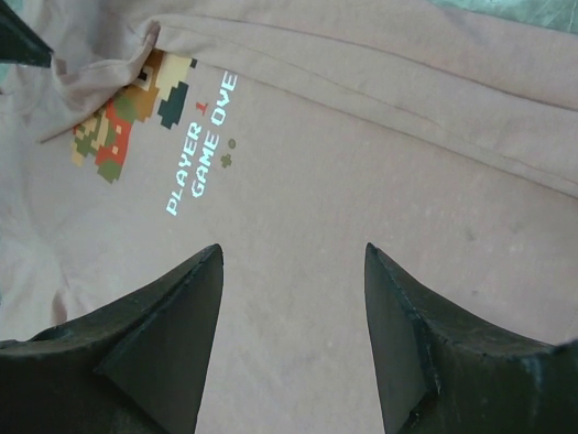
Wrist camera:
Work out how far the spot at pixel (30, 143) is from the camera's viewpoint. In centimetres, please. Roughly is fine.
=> 49 cm
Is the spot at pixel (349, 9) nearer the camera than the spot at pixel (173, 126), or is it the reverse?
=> the spot at pixel (349, 9)
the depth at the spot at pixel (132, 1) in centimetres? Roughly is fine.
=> 38 cm
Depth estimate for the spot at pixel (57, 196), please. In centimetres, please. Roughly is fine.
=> 47 cm
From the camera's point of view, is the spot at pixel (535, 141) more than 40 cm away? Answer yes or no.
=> no
